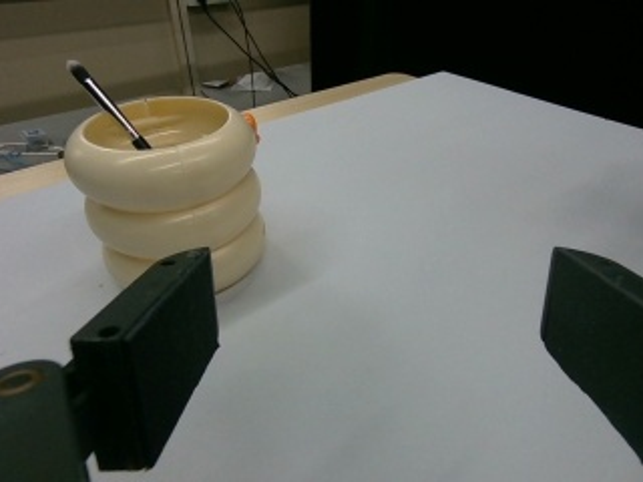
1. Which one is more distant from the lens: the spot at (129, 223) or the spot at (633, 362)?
The spot at (129, 223)
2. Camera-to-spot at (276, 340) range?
24.7 cm
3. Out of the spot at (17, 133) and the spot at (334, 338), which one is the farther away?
The spot at (17, 133)
